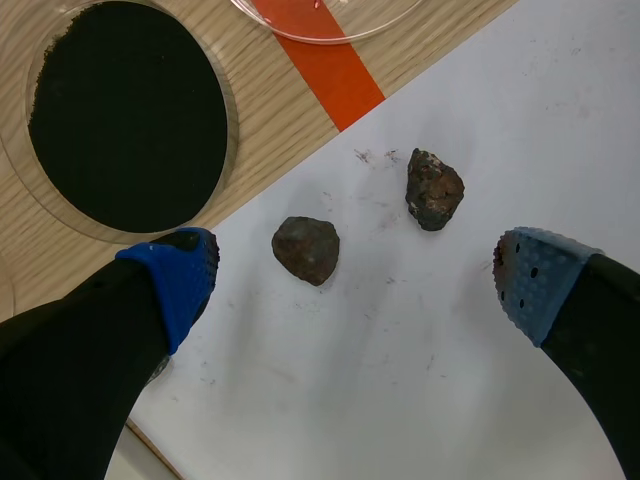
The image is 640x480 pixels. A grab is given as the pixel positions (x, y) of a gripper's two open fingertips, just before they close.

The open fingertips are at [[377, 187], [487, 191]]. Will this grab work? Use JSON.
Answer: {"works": true}

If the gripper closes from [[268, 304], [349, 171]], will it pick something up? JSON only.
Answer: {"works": true}

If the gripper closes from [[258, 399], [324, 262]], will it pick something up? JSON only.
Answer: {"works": false, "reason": "finger_hits_object"}

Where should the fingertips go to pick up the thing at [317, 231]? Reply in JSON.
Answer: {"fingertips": [[252, 215], [363, 273]]}

